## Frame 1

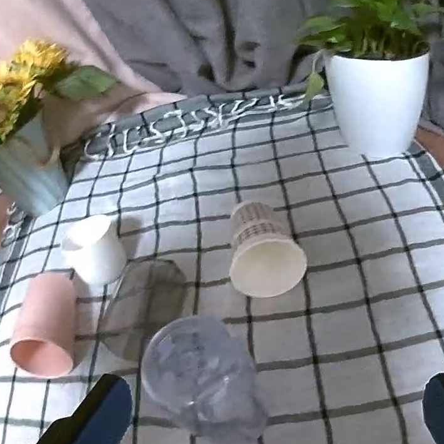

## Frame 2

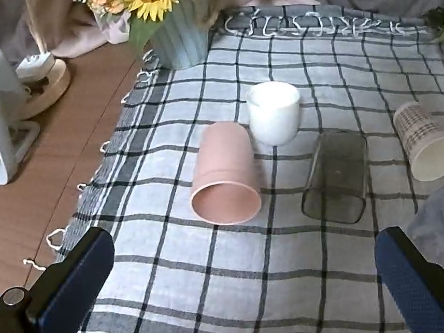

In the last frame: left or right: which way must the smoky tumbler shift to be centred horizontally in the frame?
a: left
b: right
a
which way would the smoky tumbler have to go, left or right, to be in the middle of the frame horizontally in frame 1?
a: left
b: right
b
